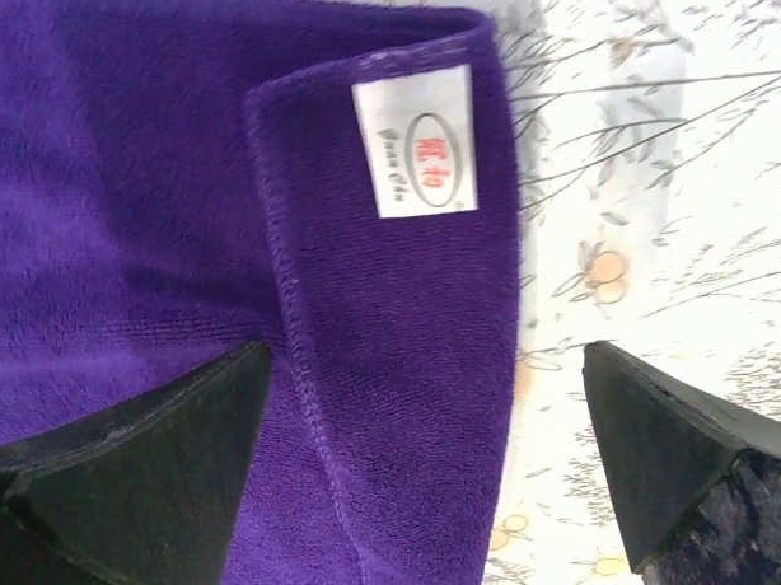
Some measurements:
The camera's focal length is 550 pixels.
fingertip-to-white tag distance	6 cm
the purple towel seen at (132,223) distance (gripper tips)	8 cm
